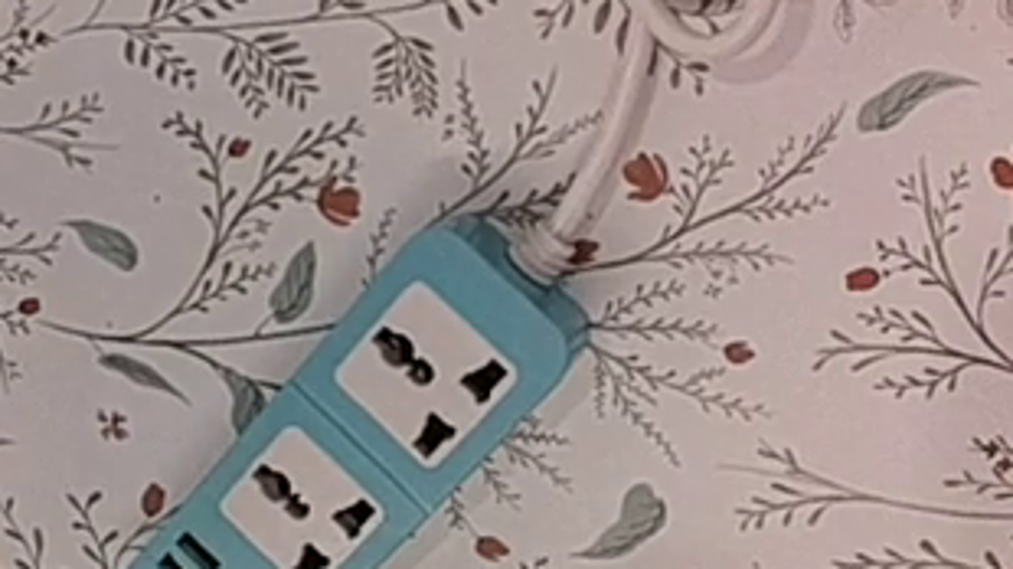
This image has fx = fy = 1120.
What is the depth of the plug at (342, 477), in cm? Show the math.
Actual span ≈ 4.9 cm
Edges: (268, 409), (412, 542)
Span in the image = sqrt((412 - 268)^2 + (542 - 409)^2) = 196 px
Depth = focal length * actual span / span in the image = 1120 * 4.9 / 196 = 28.0 cm
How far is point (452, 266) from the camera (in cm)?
25.8
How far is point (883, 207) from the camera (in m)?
0.249
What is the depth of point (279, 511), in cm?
28.4
